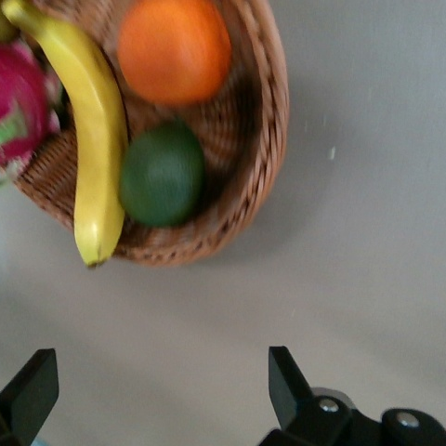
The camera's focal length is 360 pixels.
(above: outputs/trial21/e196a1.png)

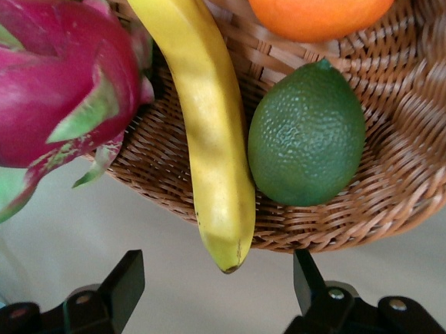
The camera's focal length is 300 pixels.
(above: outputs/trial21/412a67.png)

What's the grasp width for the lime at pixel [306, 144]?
From the image, the width of the lime at pixel [306, 144] is estimated at 0.071 metres.
